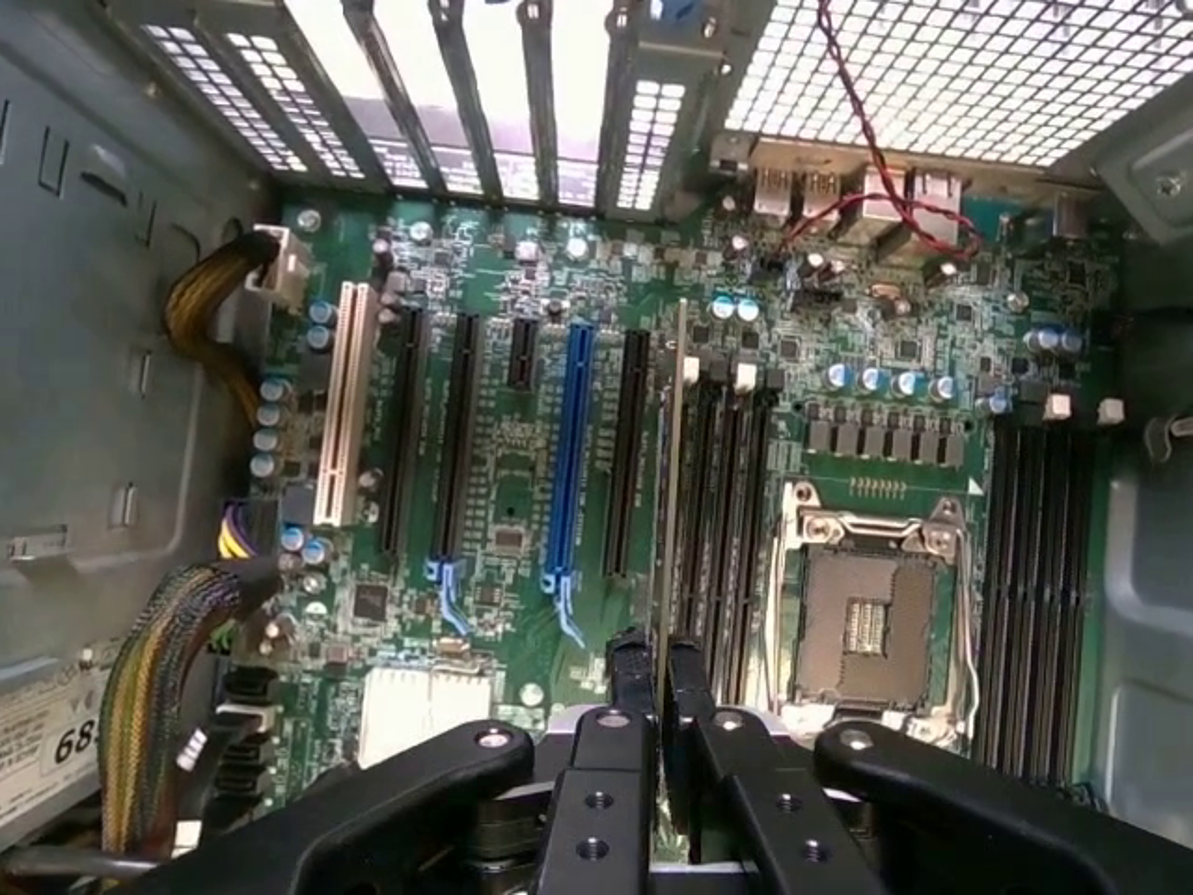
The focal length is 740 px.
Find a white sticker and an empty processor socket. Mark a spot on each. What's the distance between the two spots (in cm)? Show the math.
White sticker: pixel (56, 748), depth ≈ 19.0 cm
Empty processor socket: pixel (867, 618), depth ≈ 27.1 cm
Offset in the image plane ≈ 24.2 cm
Depth offset = 27.1 − 19.0 = 8.1 cm
Straight-line distance = √(offset in the image plane² + depth offset²) = √(24.2² + 8.1²) = 25.5 cm
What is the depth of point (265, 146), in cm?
24.0
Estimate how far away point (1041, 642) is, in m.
0.269
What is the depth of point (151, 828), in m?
0.187
